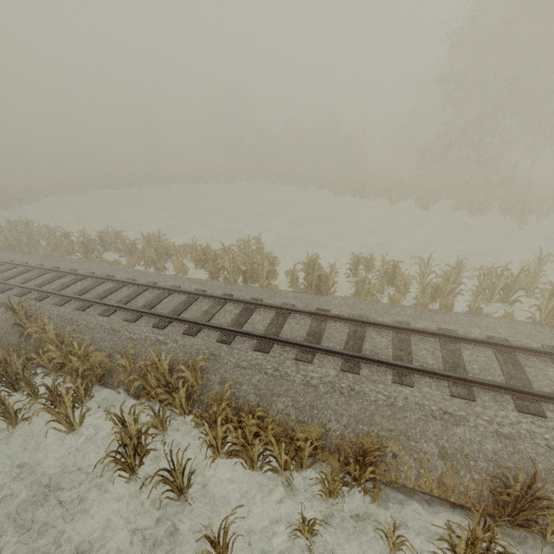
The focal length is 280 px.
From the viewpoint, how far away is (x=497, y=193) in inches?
915

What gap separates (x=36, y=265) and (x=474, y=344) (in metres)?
19.0

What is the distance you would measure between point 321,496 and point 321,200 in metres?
25.8

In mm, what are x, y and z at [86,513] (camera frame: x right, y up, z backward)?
(-3828, -4748, -5555)

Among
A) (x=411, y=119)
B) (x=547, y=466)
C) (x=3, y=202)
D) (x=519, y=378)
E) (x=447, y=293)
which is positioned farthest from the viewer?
(x=411, y=119)

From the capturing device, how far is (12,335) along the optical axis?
8859 millimetres

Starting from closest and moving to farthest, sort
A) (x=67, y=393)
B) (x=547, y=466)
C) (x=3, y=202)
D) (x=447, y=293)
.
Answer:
(x=547, y=466), (x=67, y=393), (x=447, y=293), (x=3, y=202)

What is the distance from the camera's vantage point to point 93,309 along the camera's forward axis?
10258mm

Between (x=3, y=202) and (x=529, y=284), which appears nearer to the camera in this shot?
(x=529, y=284)

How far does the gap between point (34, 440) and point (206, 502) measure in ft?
16.1

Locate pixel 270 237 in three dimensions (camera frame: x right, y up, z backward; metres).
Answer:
(-0.45, 2.75, -19.31)

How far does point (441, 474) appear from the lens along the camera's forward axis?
5.20 metres

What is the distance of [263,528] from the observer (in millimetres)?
5203

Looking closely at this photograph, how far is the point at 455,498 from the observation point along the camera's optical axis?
5.05 m

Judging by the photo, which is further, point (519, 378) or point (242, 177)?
point (242, 177)

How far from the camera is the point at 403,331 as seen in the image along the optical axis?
26.5ft

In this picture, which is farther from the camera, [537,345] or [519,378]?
[537,345]

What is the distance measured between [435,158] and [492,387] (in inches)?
930

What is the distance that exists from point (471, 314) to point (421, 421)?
16.4 feet

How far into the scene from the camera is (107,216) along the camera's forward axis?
27484 millimetres

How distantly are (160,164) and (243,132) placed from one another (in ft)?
72.8
